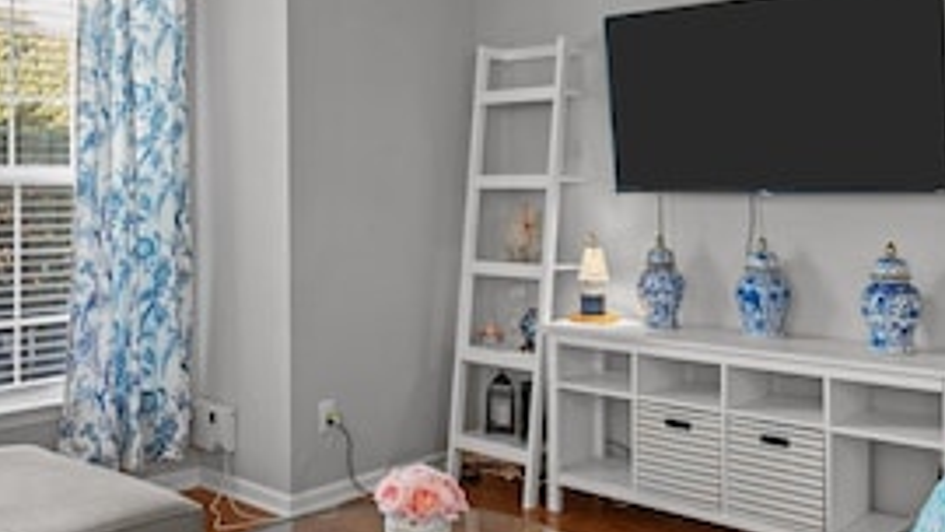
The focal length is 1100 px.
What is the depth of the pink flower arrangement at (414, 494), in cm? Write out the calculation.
Edges: (373, 494), (465, 495)
Physical span ≈ 20.8 cm
Span in pixels = sqrt((465 - 373)^2 + (495 - 494)^2) = 92 px
Distance from the camera = focal length * physical span / span in pixels = 1100 * 20.8 / 92 = 248.7 cm
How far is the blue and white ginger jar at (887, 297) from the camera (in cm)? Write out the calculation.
Edges: (890, 242), (890, 353)
Physical span ≈ 37.3 cm
Span in pixels = 353 - 242 = 111 px
Distance from the camera = focal length * physical span / span in pixels = 1100 * 37.3 / 111 = 369.6 cm
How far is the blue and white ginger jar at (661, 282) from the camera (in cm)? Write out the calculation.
Edges: (663, 235), (651, 328)
Physical span ≈ 36.6 cm
Span in pixels = sqrt((663 - 651)^2 + (328 - 235)^2) = 94 px
Distance from the camera = focal length * physical span / span in pixels = 1100 * 36.6 / 94 = 428.3 cm
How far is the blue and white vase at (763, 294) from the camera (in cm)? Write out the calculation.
Edges: (763, 238), (762, 337)
Physical span ≈ 36.5 cm
Span in pixels = sqrt((763 - 762)^2 + (337 - 238)^2) = 99 px
Distance from the camera = focal length * physical span / span in pixels = 1100 * 36.5 / 99 = 405.6 cm
